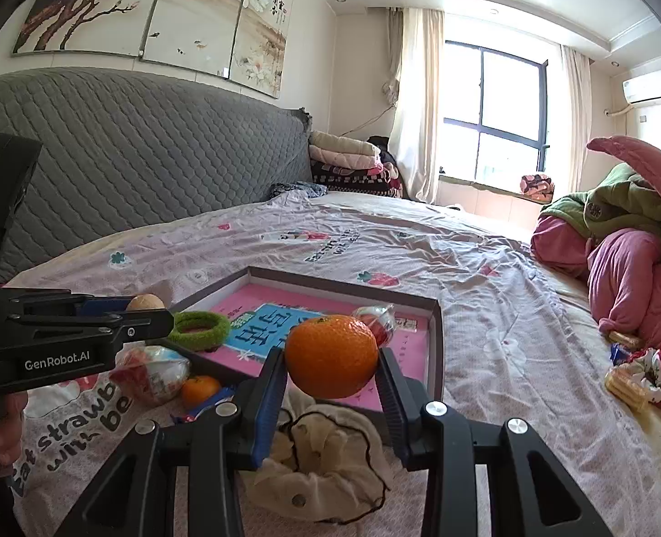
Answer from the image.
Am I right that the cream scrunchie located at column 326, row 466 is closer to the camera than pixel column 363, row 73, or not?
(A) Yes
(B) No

A

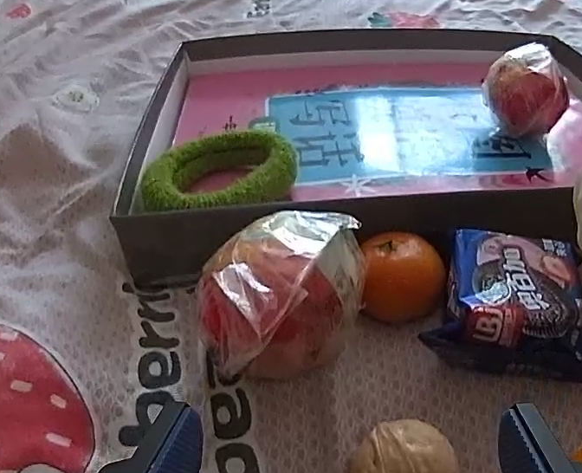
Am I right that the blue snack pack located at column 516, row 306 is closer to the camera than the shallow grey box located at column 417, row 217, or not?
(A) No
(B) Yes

B

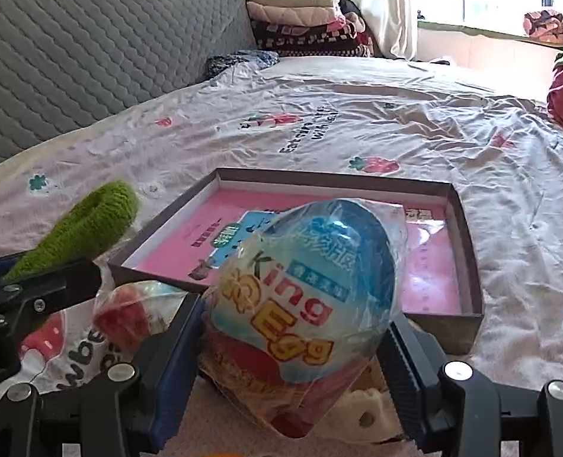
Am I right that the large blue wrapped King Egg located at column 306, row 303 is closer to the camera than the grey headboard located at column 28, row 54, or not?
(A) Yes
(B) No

A

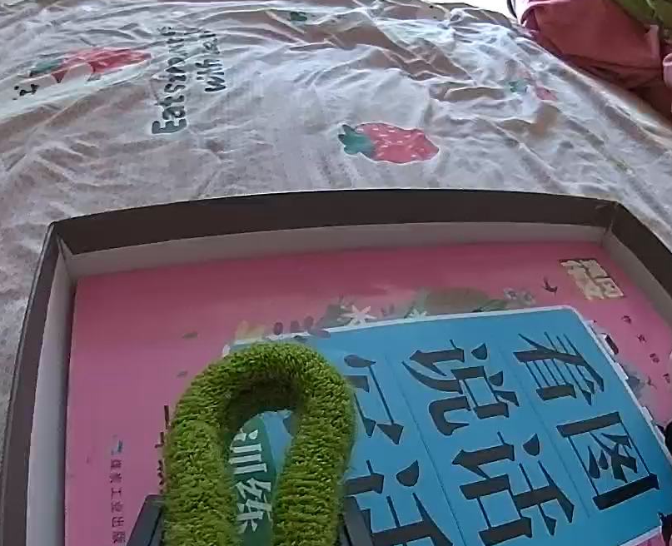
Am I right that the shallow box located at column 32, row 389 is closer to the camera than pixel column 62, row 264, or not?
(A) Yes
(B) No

A

